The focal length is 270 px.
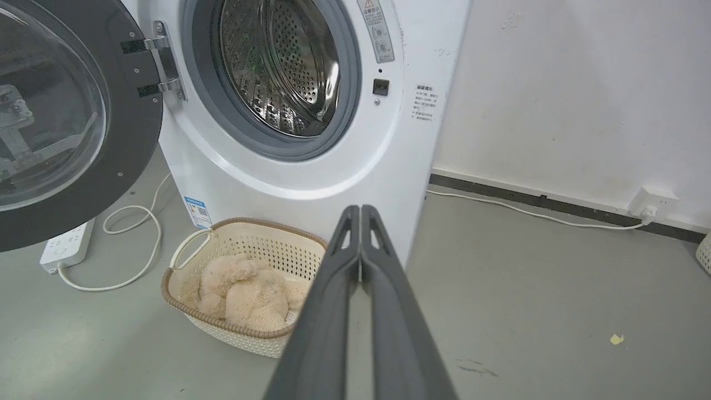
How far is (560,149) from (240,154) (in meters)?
0.91

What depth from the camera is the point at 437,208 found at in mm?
951

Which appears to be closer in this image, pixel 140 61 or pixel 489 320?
pixel 140 61

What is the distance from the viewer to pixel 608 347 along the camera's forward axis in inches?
22.52

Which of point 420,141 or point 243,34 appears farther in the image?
point 243,34

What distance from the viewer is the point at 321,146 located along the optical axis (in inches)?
19.33

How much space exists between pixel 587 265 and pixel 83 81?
1187mm

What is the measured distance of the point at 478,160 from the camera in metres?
0.94

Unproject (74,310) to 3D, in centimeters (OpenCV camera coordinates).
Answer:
(-64.7, 26.4, 59.6)

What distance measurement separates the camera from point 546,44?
2.282ft

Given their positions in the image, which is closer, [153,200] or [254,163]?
[254,163]

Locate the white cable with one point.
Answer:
(159, 237)

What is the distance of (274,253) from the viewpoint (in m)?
0.66

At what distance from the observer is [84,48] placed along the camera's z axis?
385 mm

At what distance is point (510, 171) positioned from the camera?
91.6cm

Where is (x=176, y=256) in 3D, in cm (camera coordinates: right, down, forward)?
(-34.8, 11.7, 52.8)

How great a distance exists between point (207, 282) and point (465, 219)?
0.76m

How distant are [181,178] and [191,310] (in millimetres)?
354
